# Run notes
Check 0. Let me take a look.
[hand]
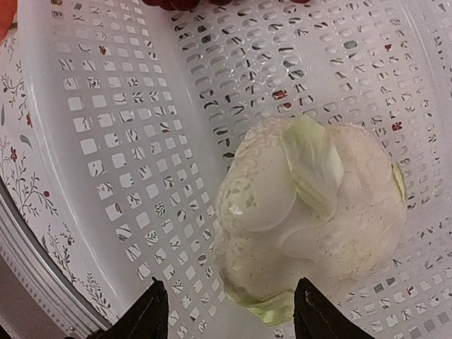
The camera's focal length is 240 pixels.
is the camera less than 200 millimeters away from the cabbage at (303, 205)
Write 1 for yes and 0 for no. 1
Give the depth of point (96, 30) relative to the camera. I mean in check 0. 104 millimeters
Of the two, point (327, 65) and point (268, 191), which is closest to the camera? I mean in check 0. point (268, 191)
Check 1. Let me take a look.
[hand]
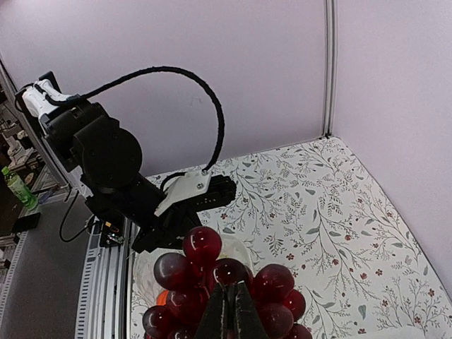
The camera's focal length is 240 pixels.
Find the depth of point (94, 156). 194 millimeters
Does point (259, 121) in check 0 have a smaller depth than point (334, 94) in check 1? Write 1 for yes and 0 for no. 1
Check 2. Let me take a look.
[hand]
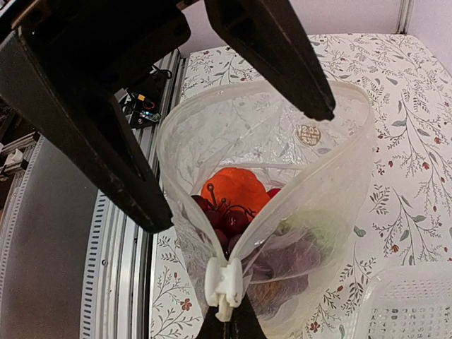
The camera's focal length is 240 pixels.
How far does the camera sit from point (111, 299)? 332 millimeters
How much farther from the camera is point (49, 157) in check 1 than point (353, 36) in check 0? 561 millimeters
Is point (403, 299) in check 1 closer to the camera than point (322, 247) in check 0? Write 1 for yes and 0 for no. 0
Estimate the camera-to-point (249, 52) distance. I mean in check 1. 645 millimeters
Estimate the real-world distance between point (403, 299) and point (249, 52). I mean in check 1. 745 millimeters
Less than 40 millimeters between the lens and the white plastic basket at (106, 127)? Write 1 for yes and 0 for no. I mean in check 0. 0
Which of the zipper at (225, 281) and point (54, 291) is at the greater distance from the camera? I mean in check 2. point (54, 291)
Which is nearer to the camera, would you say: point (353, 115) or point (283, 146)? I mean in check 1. point (353, 115)
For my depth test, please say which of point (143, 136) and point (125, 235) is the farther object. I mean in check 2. point (143, 136)
